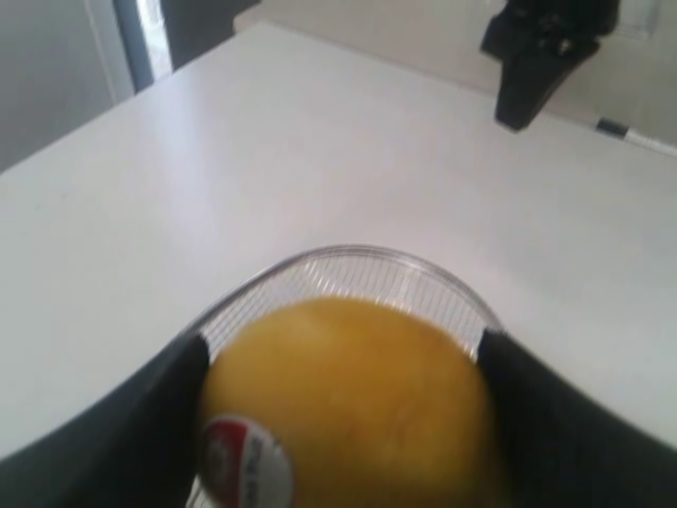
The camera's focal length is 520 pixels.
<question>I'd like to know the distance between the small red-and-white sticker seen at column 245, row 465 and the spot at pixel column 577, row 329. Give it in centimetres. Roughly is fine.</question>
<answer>40 cm</answer>
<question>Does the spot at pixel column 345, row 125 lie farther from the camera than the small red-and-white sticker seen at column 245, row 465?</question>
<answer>yes</answer>
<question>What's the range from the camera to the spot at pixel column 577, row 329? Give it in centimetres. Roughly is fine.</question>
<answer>42 cm</answer>
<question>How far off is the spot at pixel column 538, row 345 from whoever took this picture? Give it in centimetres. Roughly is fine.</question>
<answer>40 cm</answer>
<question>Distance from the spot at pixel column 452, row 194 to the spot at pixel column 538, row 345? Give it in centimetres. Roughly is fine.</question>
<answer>18 cm</answer>
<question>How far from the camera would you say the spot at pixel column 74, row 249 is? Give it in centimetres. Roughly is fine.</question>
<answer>44 cm</answer>
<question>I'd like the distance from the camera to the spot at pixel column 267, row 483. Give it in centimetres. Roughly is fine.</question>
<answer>6 cm</answer>
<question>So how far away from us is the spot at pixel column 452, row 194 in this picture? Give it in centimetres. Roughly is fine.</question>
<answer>52 cm</answer>
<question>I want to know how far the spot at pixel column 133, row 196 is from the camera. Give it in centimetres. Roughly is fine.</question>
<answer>49 cm</answer>
